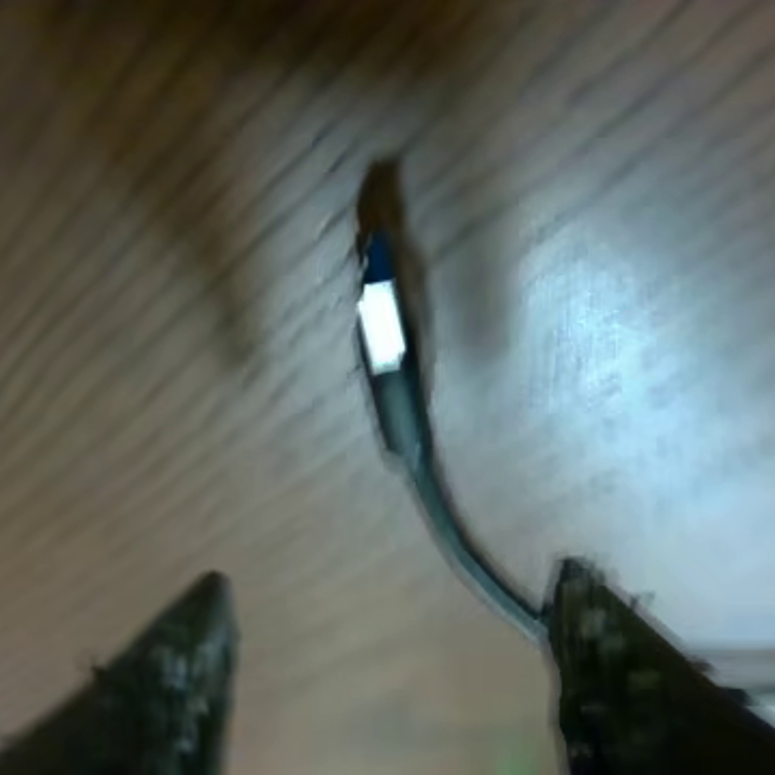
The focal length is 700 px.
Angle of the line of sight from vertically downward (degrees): 40
